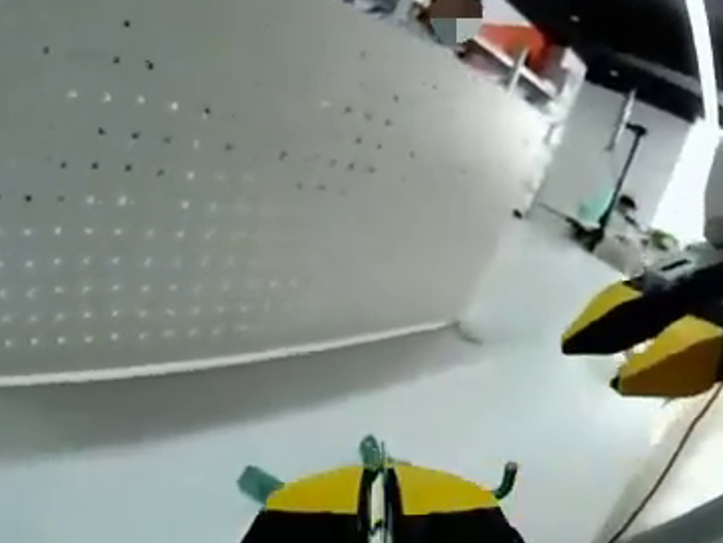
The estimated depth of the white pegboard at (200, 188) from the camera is 32.3 centimeters.
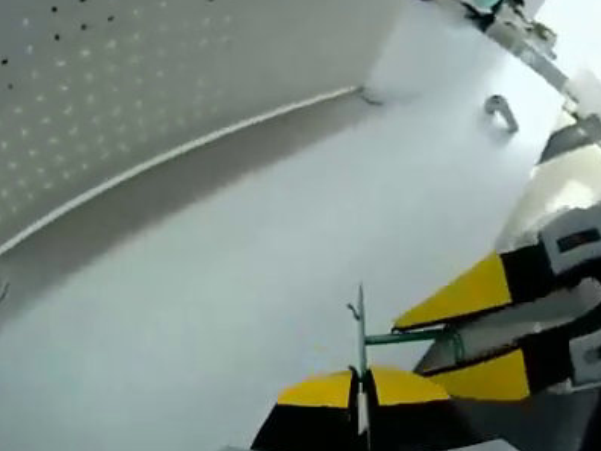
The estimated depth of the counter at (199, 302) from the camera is 30.4 centimeters.
